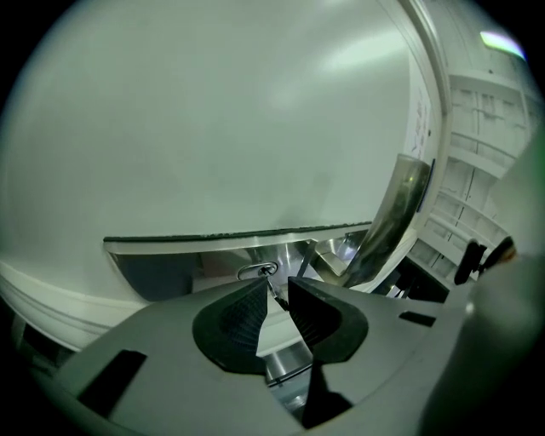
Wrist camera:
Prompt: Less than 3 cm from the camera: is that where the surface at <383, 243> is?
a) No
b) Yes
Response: a

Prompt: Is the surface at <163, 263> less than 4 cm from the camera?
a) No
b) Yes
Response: a

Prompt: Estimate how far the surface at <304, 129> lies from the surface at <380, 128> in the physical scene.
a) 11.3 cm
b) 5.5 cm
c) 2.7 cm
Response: a

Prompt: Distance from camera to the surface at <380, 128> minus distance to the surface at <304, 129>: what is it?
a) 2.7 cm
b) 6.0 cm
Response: a

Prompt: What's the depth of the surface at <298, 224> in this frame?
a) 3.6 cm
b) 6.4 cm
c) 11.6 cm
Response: c

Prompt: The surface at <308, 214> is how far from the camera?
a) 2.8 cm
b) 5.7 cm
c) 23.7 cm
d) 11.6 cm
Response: d

